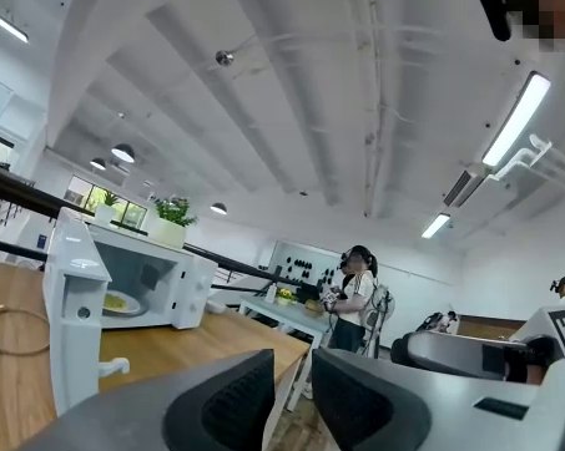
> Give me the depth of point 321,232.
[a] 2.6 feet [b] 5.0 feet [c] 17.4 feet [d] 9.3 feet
c
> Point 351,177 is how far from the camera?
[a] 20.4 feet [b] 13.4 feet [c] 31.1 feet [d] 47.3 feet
b
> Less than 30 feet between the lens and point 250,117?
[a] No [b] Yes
b
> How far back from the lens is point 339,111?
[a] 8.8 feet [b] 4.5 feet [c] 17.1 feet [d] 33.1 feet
a
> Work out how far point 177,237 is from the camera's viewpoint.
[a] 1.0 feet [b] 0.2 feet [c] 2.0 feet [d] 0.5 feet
c
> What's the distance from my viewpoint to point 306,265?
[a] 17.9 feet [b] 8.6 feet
a
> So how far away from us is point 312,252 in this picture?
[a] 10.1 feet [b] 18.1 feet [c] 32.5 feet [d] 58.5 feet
b
